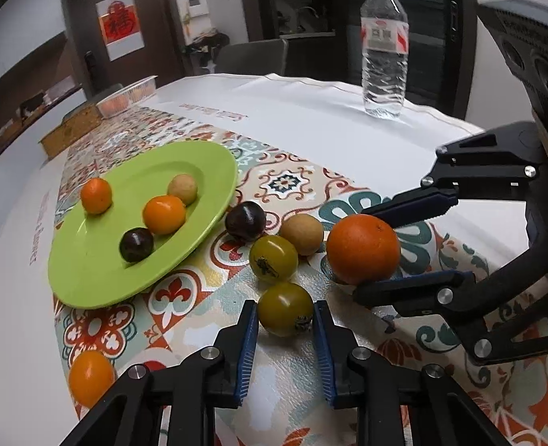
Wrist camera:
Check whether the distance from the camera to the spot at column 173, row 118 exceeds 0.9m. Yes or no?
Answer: no
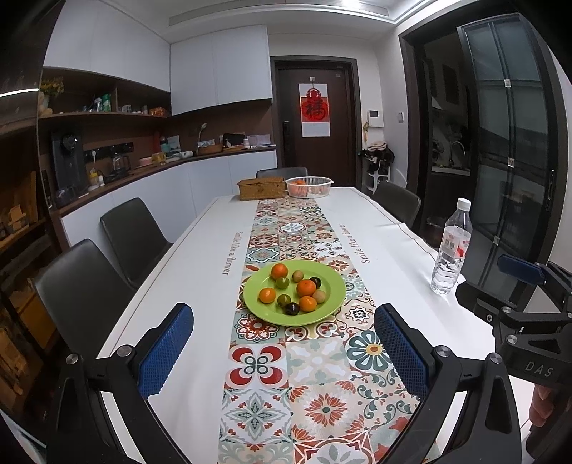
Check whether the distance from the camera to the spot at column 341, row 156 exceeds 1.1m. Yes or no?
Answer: yes
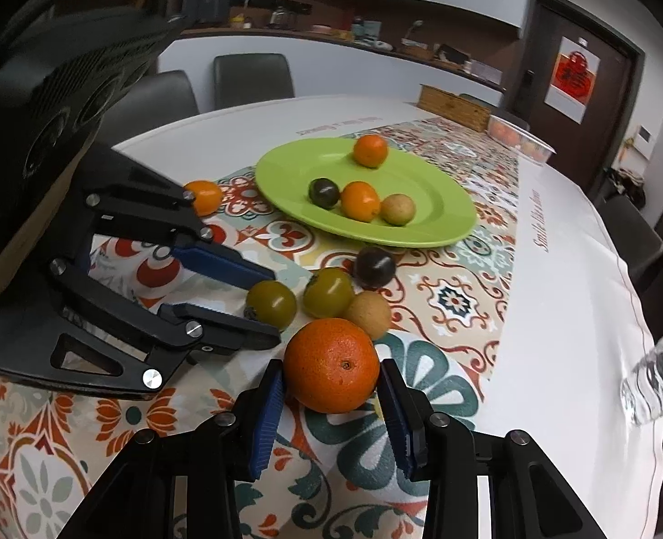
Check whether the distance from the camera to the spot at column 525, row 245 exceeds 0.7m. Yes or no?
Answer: no
